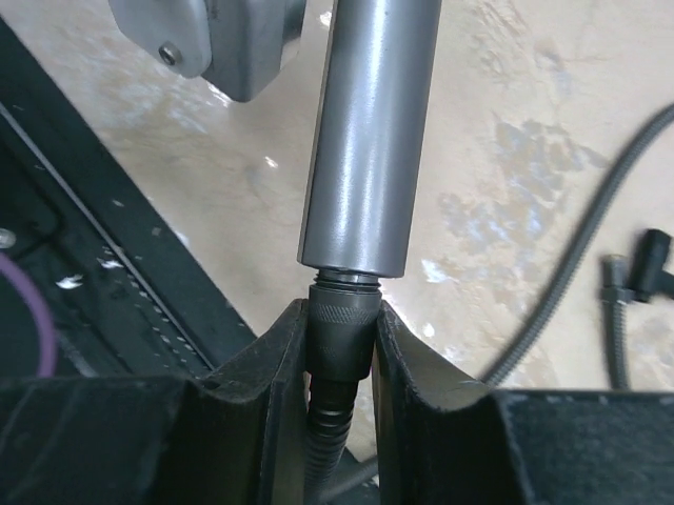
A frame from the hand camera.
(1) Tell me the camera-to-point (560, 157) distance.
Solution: 0.364 m
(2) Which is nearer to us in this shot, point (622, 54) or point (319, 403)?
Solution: point (319, 403)
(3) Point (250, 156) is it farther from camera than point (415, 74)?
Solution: yes
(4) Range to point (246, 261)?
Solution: 0.308 m
